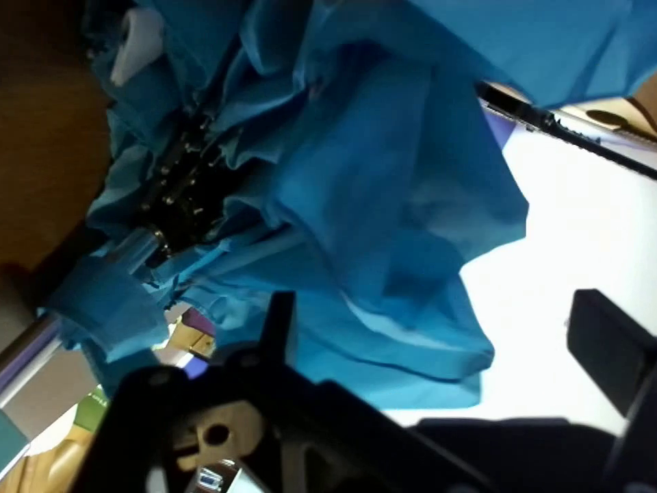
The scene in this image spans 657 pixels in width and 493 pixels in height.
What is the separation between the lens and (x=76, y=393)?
0.897 feet

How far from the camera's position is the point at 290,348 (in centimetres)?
13.4

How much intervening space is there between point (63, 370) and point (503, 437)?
231 millimetres

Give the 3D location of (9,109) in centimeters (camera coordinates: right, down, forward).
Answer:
(-8.9, -3.8, 14.2)

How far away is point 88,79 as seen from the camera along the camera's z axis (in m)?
0.167

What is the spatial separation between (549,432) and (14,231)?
6.72 inches

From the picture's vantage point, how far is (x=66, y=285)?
190 mm

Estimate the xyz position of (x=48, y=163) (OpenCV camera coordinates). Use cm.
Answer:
(-9.2, -2.7, 16.8)

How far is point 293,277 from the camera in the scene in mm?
185

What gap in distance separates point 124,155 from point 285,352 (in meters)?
0.119

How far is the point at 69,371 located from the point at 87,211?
0.100 metres

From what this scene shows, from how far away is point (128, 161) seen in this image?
0.202m

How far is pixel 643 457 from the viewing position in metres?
0.074

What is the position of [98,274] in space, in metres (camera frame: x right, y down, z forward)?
(-0.088, 0.011, 0.194)

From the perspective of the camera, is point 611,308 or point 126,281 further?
point 126,281

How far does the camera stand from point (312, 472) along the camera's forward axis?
10.0 centimetres

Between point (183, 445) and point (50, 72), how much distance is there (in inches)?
4.50

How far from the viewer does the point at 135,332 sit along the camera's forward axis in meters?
0.195

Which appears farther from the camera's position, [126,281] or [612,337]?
[126,281]

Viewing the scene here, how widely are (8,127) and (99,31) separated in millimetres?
39
